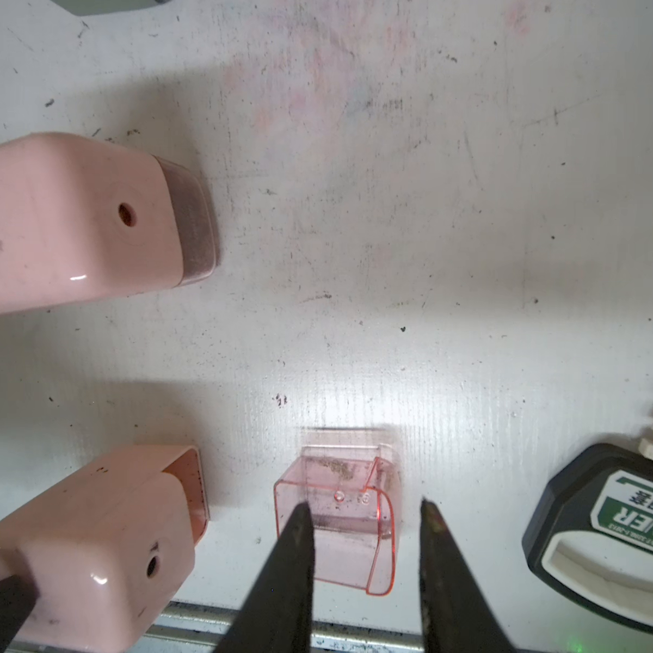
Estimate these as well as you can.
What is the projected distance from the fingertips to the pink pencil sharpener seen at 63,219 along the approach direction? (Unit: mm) 62 mm
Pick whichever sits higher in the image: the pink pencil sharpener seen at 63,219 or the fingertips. the pink pencil sharpener seen at 63,219
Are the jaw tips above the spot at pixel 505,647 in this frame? yes
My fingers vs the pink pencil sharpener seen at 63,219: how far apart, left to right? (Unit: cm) 10.2 cm to the left
